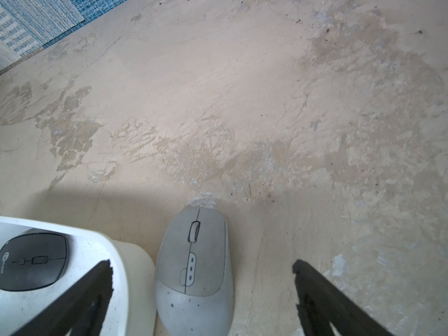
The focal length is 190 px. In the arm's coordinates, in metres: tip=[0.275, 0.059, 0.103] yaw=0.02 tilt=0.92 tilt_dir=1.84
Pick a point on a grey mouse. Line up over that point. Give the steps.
Grey mouse: at (194, 261)
Spot straight below the gripper: (228, 267)
Offset right in the image ~ -0.026 m
Offset up in the image ~ 0.005 m
Image right, in the arm's axes = (cos(yaw), sin(yaw)) = (cos(0.02), sin(0.02)) = (1.000, 0.020)
Image up, in the arm's axes = (-sin(yaw), cos(yaw)) = (-0.020, 1.000)
Move = offset right * image right + offset up * image up = -0.026 * (1.000, 0.020) + 0.005 * (-0.020, 1.000) = (-0.026, 0.004) m
Goal = tip + move = (0.275, 0.059) + (-0.026, 0.004) = (0.249, 0.063) m
Distance to move = sqrt((-0.026)**2 + 0.004**2) = 0.026 m
Already lined up (within 0.02 m)? 0.026 >= 0.02, so no
